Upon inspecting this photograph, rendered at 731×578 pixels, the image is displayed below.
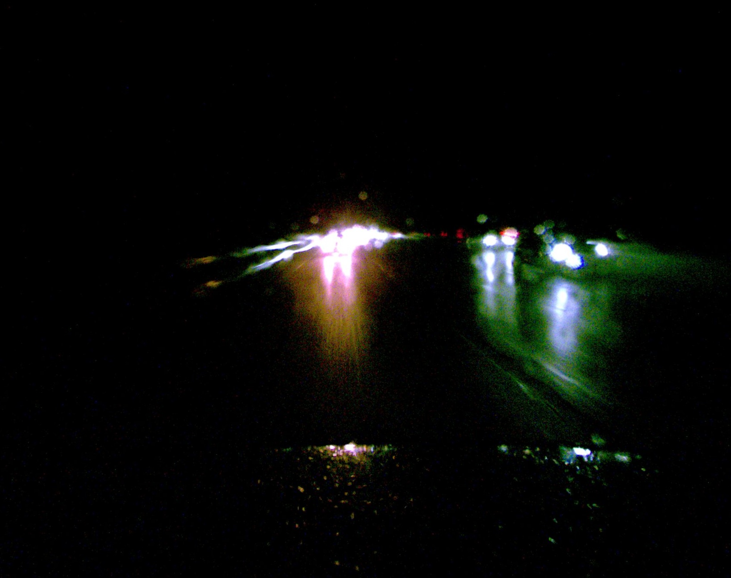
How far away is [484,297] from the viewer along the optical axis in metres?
10.1

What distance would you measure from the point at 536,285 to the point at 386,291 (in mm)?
4204

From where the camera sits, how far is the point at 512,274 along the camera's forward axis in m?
14.5

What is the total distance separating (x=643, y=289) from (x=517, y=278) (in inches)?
137

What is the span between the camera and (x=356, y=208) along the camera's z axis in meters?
3.31

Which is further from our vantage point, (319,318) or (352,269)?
(352,269)

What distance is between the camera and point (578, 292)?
1062 cm

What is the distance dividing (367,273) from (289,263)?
760cm

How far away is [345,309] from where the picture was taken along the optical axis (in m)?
9.02

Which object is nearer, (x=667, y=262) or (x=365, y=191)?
(x=365, y=191)

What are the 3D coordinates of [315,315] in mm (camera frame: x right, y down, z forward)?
(-1034, 536, 8374)

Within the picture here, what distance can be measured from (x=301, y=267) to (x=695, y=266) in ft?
51.3

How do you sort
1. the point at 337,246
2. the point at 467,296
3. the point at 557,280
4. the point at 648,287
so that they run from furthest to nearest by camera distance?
the point at 337,246
the point at 557,280
the point at 648,287
the point at 467,296

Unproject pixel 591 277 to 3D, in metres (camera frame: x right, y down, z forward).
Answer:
(7.03, -0.40, 13.22)

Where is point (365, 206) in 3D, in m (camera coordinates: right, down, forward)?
(0.00, -0.68, 3.31)

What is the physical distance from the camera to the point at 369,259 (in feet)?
77.7

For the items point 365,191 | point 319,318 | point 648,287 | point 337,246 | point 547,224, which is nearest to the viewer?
point 547,224

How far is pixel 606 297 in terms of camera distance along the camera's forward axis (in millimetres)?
9694

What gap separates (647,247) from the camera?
20.2 m

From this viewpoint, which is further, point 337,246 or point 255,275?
point 337,246

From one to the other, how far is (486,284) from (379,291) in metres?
3.37

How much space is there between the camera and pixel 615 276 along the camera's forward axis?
13.3 meters

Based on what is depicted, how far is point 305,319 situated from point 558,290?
264 inches
